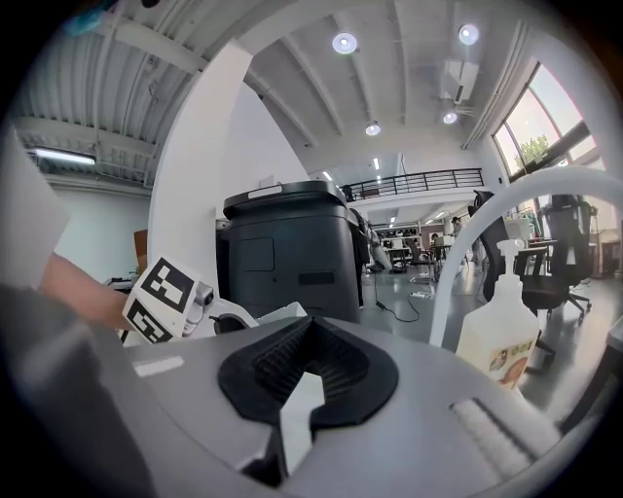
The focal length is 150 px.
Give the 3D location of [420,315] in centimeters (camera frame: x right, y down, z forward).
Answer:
(128.1, 86.0, 144.4)

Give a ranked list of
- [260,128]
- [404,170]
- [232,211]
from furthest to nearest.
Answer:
[404,170]
[260,128]
[232,211]

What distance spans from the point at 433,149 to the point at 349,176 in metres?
3.47

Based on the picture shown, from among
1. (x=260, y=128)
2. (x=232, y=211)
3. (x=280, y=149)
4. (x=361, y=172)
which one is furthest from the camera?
(x=361, y=172)

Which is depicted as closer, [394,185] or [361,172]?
[394,185]

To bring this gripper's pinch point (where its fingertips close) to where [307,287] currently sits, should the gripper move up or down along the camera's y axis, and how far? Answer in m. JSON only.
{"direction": "down", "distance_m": 0.092}

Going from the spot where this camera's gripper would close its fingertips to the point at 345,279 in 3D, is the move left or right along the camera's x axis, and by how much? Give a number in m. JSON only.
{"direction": "right", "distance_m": 0.114}

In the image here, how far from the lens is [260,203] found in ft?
1.63

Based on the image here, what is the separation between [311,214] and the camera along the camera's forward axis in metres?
0.50

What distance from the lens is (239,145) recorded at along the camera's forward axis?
65.26 inches

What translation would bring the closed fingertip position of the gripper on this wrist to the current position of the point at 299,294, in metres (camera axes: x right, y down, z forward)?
(-0.044, 0.117, 0.379)

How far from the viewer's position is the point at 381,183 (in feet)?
17.21

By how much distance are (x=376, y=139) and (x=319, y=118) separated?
2292 millimetres

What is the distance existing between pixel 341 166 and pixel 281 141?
3735 mm

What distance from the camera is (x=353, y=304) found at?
502 millimetres

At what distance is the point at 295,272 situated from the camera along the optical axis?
19.40 inches

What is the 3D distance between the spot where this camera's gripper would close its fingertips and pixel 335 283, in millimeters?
390

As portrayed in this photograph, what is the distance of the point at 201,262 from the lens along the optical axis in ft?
1.54

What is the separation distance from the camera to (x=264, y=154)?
2097mm

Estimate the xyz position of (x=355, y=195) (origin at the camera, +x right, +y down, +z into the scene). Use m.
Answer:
(1.726, -2.062, 5.771)

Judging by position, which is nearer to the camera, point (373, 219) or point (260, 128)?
point (260, 128)

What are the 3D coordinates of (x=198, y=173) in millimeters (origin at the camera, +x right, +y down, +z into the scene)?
(-457, -281, 455)

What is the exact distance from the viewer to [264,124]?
2.11 m

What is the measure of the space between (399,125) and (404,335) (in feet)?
21.16

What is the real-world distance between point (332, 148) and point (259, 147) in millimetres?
4475

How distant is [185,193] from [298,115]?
6078 millimetres

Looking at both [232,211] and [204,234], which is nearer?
[204,234]
